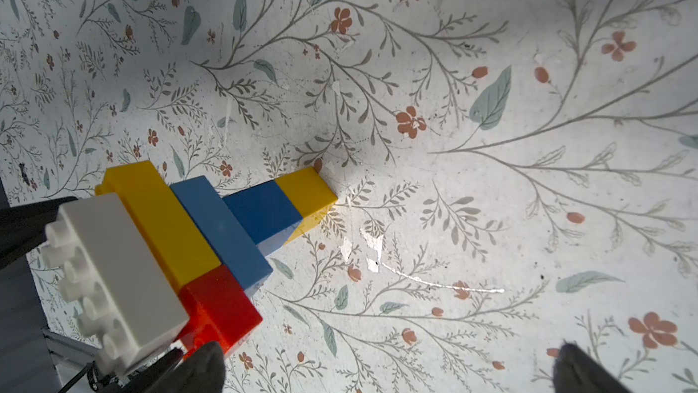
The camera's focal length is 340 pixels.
Is the fingertip distance to the blue brick near (228, 239) shorter than 200mm?
Yes.

left/right distance from the fingertips to the yellow lego brick near (182, 251)
(Unit: mm) A rough figure will do.
96 to the left

Need depth of the yellow lego brick near (182, 251) from the camera. (Unit: mm) A rough figure will do.
152

